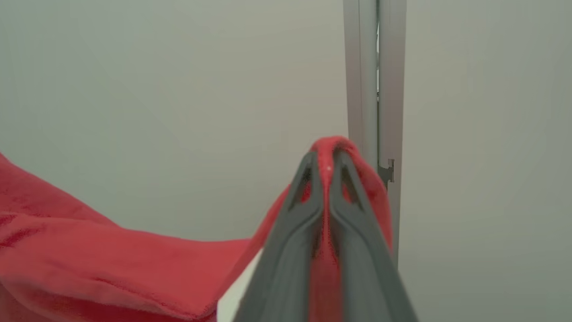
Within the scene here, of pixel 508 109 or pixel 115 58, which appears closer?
pixel 508 109

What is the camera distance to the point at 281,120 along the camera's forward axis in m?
0.447

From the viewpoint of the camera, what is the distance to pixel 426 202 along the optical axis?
1.350 feet

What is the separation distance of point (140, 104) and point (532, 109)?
1.787ft

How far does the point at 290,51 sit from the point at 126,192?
1.383ft

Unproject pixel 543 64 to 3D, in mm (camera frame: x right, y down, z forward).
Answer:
(266, -99, 299)

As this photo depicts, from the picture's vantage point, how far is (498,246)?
0.391 metres

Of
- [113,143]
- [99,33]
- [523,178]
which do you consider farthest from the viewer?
[113,143]

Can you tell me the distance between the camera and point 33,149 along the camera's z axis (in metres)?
0.715

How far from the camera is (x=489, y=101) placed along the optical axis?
0.335 meters

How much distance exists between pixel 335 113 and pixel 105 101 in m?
0.398

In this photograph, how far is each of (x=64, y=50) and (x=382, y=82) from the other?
52.8 centimetres

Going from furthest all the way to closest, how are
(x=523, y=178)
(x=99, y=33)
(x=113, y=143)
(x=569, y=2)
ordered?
(x=113, y=143)
(x=99, y=33)
(x=523, y=178)
(x=569, y=2)

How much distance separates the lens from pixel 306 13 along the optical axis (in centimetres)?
38.3

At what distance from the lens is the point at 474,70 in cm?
33.0

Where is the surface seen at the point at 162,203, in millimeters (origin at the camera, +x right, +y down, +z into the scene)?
(-214, 73, 607)

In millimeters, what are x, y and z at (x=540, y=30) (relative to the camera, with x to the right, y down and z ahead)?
(257, -132, 290)

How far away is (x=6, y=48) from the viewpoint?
636 mm

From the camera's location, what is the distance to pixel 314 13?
379mm

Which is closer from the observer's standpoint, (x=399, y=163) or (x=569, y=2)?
(x=569, y=2)

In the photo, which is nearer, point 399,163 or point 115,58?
point 399,163

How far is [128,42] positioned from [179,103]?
118mm

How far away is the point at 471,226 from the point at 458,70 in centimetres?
20.0
